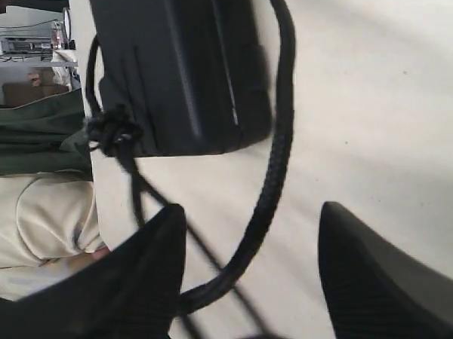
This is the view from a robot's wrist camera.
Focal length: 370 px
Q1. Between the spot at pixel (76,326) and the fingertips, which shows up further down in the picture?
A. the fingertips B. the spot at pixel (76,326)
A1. B. the spot at pixel (76,326)

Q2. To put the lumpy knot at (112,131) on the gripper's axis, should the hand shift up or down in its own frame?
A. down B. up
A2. A. down

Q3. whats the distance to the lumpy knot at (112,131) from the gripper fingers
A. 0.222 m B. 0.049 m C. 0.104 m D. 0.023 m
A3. A. 0.222 m

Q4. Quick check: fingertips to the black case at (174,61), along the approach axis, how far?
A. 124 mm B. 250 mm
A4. A. 124 mm

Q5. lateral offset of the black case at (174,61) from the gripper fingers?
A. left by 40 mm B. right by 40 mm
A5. A. left by 40 mm

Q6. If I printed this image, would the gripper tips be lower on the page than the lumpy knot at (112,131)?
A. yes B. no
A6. A. yes

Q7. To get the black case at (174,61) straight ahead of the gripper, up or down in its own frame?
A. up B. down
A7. A. up

